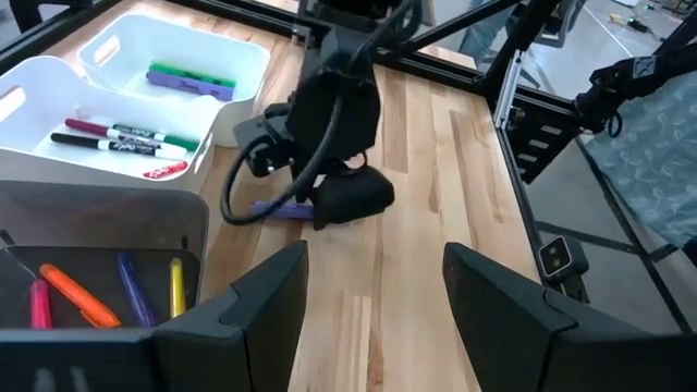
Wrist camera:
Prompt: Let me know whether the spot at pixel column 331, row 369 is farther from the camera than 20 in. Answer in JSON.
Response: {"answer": false}

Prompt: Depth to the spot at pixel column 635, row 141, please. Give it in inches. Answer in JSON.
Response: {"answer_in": 87.5}

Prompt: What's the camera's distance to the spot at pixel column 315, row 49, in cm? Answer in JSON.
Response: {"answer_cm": 26.3}

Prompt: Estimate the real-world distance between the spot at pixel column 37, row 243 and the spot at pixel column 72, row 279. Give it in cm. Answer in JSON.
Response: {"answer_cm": 5.3}

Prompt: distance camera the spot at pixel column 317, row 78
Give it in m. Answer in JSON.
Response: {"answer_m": 0.225}

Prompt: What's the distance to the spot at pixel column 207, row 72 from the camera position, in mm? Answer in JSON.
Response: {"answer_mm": 520}

